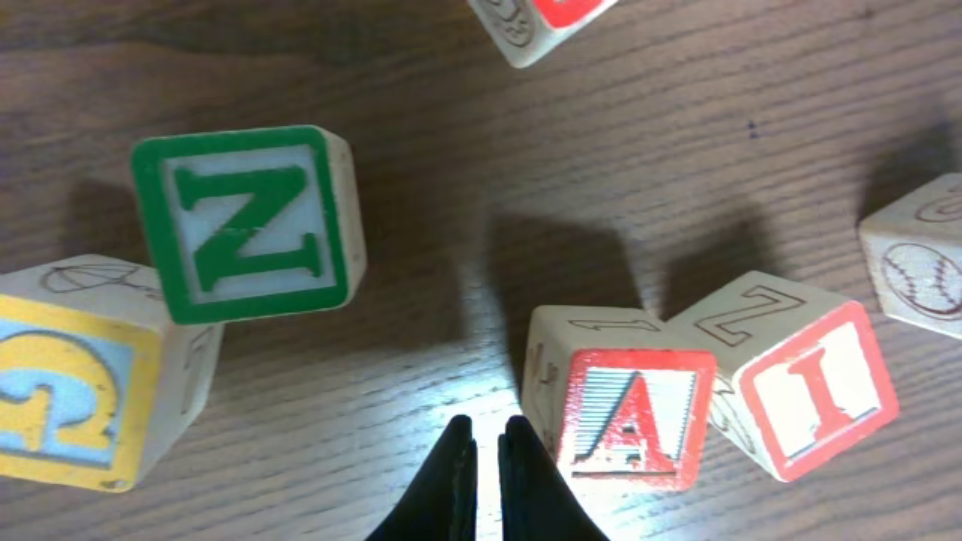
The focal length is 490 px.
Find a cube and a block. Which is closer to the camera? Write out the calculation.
Cube: at (803, 395), depth ≈ 9.8 cm
Block: at (245, 193), depth ≈ 7.5 cm
Depths: 7.5 < 9.8
Closer to the camera: block
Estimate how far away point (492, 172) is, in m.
0.110
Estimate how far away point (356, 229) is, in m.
0.095
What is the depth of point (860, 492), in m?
0.144
